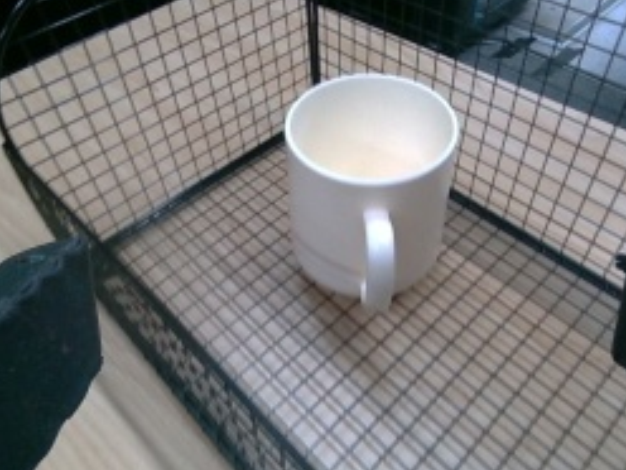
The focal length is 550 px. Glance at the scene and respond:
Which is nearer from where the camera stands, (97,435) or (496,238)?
(97,435)

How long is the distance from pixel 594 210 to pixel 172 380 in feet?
0.880

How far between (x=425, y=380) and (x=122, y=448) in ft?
0.490

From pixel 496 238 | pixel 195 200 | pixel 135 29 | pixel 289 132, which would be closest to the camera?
pixel 289 132

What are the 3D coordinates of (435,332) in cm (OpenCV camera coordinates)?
(6.5, 5.1, 29.1)

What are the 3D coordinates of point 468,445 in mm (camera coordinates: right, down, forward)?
(71, 96, 251)

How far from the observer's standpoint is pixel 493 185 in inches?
13.63

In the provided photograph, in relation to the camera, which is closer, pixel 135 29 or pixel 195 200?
pixel 195 200

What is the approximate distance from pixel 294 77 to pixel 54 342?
41.9 centimetres

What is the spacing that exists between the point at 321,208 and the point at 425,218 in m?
0.050

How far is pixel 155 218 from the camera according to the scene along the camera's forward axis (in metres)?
0.356

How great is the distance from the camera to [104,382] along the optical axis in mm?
283

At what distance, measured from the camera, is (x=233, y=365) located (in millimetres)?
287

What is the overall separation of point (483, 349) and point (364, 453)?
0.268 ft

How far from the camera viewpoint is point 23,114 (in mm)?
446

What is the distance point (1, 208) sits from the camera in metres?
0.372

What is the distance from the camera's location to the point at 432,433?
256mm

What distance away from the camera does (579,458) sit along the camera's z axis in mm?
245

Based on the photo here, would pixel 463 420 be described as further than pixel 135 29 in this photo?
No

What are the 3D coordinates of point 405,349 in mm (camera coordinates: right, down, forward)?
(48, 59, 285)

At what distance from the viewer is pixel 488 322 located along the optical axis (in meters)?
0.294

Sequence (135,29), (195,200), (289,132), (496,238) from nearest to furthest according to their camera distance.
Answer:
(289,132), (496,238), (195,200), (135,29)

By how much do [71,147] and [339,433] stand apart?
0.983 feet
